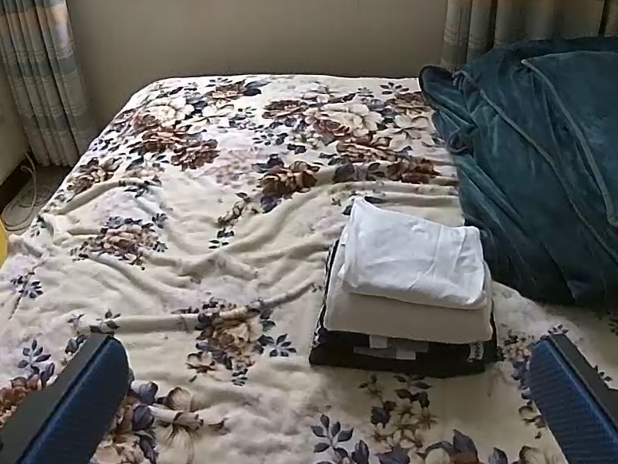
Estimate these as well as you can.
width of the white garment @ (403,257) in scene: 7.8in
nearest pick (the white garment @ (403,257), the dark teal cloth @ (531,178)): The white garment
